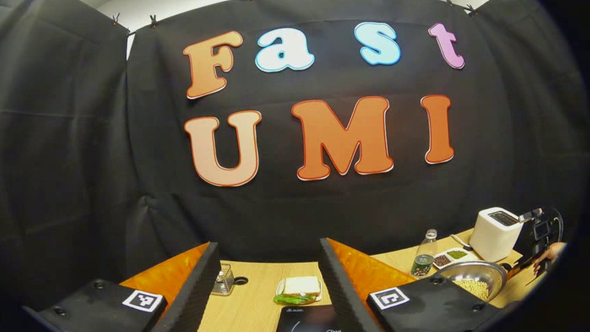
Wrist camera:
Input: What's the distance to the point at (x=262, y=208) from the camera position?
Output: Around 81.8 centimeters
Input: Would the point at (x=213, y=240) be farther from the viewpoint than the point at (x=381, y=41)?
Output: Yes
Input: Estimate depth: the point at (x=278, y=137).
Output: Around 78.6 centimeters
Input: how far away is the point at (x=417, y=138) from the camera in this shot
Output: Around 74.7 centimeters
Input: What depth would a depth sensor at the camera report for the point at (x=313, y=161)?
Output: Around 78.1 centimeters
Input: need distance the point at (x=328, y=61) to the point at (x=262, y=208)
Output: Around 69.2 centimeters
